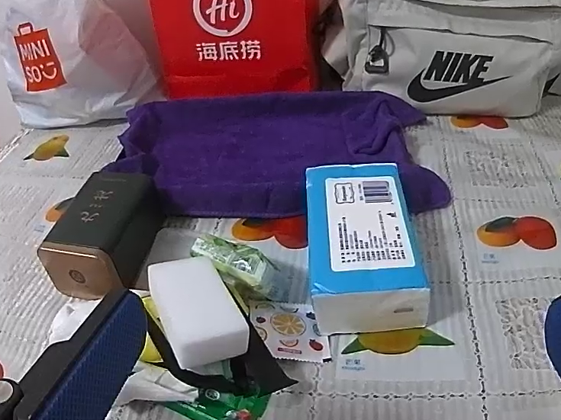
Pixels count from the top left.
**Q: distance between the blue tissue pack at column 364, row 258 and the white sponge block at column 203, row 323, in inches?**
5.2 in

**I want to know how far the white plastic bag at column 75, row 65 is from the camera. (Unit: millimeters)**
565 mm

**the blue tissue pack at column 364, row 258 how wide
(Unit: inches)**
3.4 in

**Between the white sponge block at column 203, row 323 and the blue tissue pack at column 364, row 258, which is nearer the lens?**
the white sponge block

